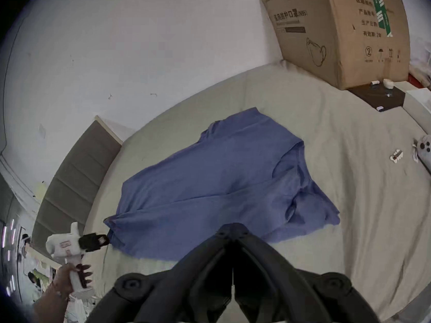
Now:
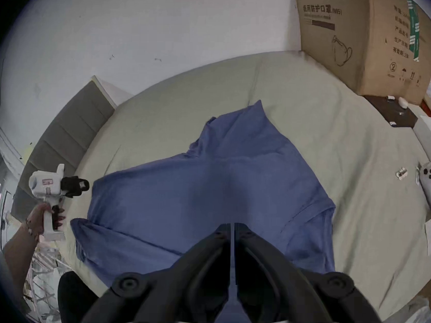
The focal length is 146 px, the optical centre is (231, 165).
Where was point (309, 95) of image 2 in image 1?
[294, 102]
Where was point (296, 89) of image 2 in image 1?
[281, 100]
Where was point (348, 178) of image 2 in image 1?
[338, 175]
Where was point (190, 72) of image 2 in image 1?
[185, 101]
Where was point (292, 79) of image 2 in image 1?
[277, 90]
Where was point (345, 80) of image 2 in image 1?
[328, 78]
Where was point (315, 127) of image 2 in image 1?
[301, 133]
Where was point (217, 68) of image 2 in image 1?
[208, 94]
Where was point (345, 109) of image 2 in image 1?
[330, 108]
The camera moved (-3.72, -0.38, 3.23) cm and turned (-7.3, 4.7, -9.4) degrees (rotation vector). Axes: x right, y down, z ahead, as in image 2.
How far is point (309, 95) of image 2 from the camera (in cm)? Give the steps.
Same point in image 1: (294, 102)
Lens distortion: too large to triangulate
Depth by eye: about 37.4 cm
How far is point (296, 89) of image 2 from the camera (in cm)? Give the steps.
Same point in image 1: (281, 100)
Lens distortion: too large to triangulate
Depth by eye: about 40.1 cm
